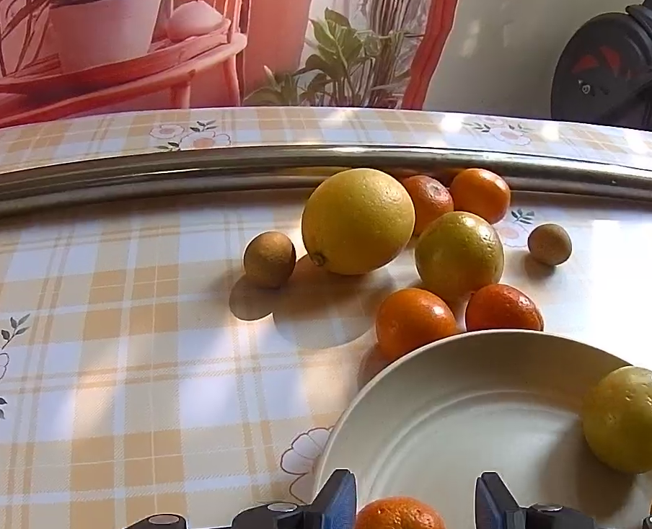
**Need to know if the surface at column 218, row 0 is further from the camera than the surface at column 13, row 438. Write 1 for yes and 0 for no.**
1

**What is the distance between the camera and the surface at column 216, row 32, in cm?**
66.3

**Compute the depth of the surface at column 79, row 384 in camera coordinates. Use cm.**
22.2

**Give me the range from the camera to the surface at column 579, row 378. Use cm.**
22.6

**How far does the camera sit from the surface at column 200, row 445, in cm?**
20.6

